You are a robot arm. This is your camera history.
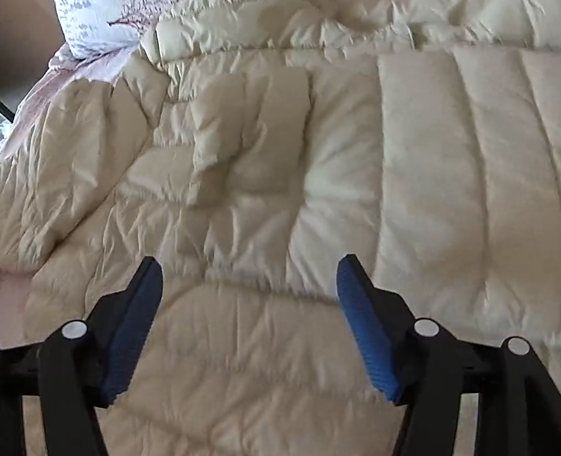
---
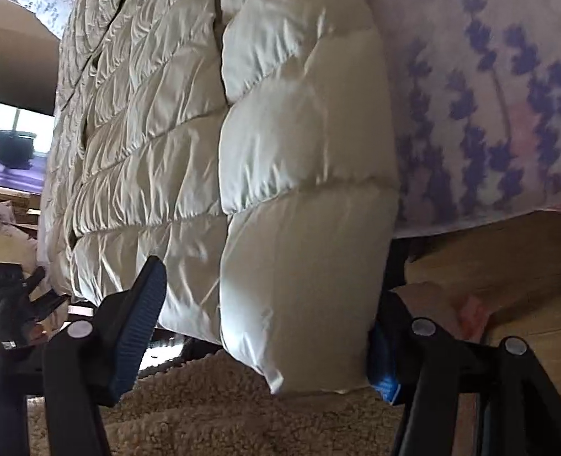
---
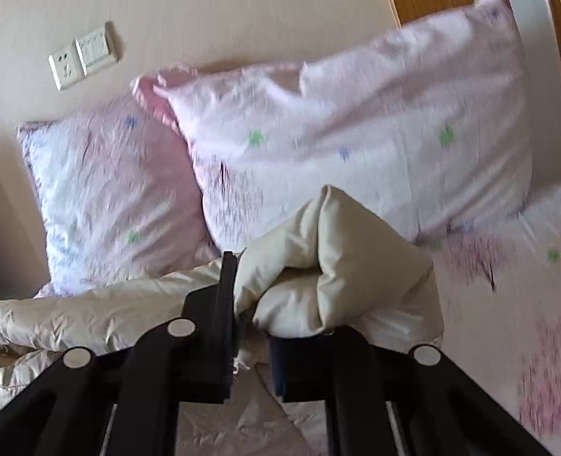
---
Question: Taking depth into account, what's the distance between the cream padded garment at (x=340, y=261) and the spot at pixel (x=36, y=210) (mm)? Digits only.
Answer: 920

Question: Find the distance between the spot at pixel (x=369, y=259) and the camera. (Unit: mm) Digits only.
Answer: 92

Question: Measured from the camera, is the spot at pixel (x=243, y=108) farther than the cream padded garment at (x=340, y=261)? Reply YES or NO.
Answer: YES

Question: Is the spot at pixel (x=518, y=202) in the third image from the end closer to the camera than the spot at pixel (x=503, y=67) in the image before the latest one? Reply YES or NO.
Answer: NO

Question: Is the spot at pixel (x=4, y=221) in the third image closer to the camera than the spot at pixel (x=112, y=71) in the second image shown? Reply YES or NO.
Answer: NO

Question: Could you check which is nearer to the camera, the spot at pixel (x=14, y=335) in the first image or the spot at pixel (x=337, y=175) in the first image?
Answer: spot at pixel (x=337, y=175) in the first image

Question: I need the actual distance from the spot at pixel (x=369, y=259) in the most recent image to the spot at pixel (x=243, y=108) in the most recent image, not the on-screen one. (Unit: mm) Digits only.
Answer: 364

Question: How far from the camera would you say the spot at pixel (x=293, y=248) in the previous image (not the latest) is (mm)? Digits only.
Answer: 86

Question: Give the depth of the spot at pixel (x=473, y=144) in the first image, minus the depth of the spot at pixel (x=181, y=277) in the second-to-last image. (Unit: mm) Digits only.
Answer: 26

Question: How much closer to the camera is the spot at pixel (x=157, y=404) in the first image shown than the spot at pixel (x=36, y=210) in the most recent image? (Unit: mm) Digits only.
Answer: 578

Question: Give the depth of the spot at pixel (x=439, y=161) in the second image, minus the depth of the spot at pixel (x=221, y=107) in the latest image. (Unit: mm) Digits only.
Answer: -333

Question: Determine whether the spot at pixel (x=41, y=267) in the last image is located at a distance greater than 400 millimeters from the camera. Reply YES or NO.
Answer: YES

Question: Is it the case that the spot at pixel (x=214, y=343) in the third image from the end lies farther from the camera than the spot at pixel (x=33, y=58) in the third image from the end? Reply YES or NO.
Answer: NO

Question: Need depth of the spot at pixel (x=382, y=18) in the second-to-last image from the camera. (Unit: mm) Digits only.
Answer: 97

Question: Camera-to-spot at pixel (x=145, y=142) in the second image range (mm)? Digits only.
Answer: 167

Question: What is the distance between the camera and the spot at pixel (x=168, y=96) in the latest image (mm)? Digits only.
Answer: 455

